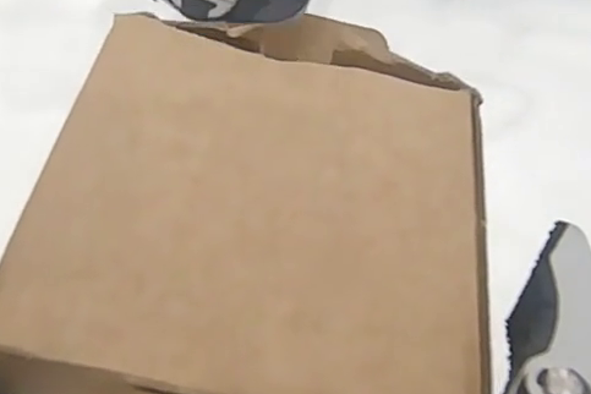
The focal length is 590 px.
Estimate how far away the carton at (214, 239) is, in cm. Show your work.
Physical span ~ 8.1 cm
Endpoints: (29, 200), (487, 298)
Span in pixels = sqrt((487 - 29)**2 + (298 - 200)**2) = 468 px
Distance = focal length * physical span / span in pixels = 590 * 8.1 / 468 = 10.2 cm
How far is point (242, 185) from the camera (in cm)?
10.7
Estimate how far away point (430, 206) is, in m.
0.110
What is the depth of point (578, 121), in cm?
24.4
